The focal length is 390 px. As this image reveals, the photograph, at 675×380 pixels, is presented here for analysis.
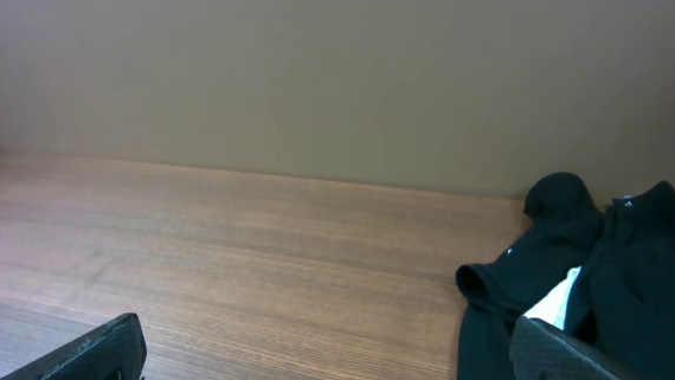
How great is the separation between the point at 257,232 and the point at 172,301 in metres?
0.146

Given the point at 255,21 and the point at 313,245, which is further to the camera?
the point at 255,21

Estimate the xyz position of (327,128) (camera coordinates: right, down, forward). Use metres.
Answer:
(-0.016, -0.099, 0.618)

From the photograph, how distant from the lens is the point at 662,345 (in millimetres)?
259

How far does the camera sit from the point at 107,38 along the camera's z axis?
0.643 meters

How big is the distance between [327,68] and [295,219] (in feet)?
0.753

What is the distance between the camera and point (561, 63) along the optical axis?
49.2 cm

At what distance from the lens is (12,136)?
81.0 centimetres

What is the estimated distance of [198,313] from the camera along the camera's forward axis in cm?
36.6

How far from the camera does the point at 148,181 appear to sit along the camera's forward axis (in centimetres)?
65.7

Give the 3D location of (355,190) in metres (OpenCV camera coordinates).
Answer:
(0.030, 0.000, 0.622)

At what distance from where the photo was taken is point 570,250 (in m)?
0.395

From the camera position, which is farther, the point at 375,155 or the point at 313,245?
the point at 375,155

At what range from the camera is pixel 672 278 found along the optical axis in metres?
0.318

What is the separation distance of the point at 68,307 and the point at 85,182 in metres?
0.355

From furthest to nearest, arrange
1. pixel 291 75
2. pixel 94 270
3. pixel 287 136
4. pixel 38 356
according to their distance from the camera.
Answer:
pixel 287 136 → pixel 291 75 → pixel 94 270 → pixel 38 356

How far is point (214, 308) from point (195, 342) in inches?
1.71

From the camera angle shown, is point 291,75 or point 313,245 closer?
point 313,245

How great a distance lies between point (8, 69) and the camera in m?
0.727

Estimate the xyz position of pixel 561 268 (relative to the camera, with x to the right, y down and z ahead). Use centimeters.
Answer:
(21.5, 7.5, 36.5)

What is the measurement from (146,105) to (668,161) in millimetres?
817

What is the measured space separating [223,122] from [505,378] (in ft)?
1.833

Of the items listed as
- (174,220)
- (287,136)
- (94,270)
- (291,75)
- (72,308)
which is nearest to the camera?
(72,308)
